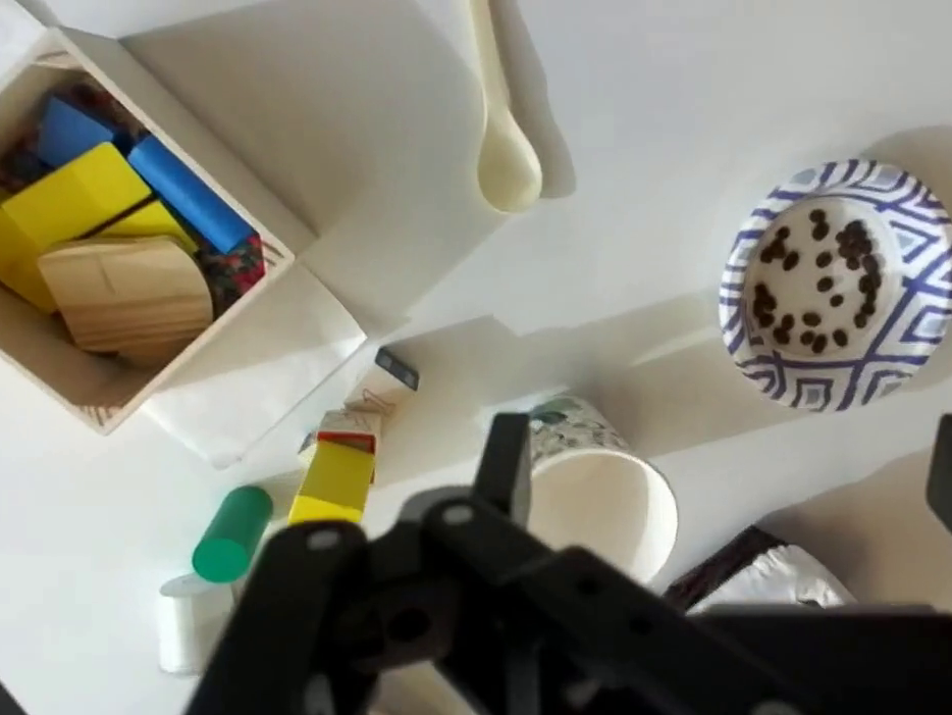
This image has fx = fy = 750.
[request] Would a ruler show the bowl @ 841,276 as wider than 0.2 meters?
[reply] No
